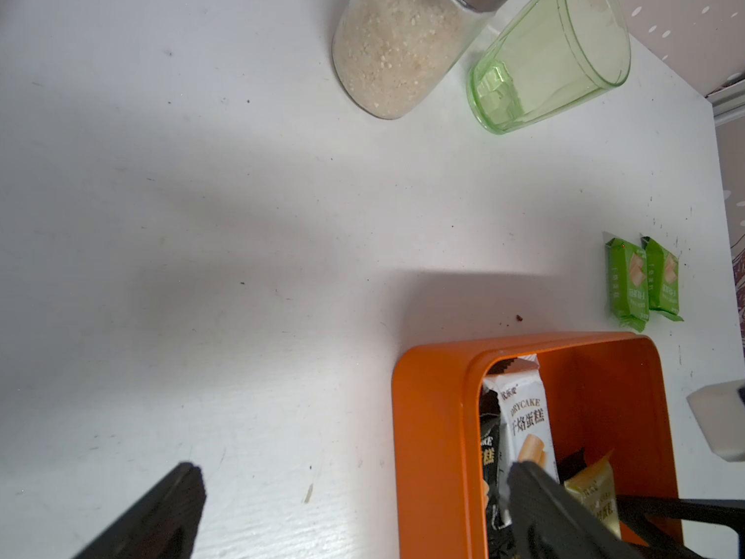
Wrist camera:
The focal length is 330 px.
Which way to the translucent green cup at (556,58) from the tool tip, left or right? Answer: Right
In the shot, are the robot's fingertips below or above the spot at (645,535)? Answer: Above
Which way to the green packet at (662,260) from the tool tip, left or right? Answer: Right
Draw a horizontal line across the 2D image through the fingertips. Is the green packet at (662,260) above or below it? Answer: Above
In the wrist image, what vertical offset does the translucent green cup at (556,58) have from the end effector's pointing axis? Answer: Up: 111 millimeters
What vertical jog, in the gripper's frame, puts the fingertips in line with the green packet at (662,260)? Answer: Down: 48 millimeters
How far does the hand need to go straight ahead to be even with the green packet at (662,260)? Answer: 263 millimeters
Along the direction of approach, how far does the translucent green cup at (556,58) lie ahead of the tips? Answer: 164 millimeters
